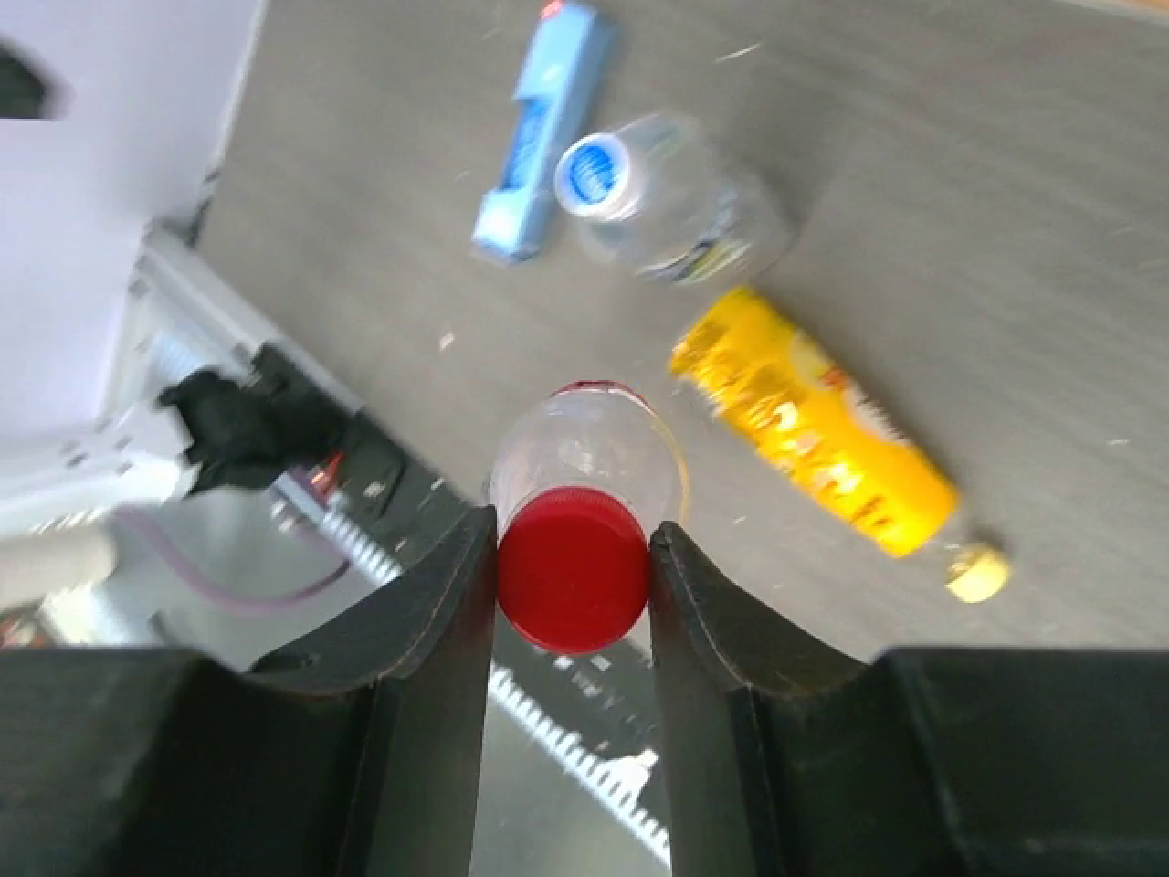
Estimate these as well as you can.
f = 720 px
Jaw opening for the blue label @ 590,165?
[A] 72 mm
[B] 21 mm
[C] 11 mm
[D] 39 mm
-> B
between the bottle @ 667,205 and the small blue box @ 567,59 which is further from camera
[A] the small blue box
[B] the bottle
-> A
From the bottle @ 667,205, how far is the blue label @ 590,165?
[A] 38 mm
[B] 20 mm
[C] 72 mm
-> A
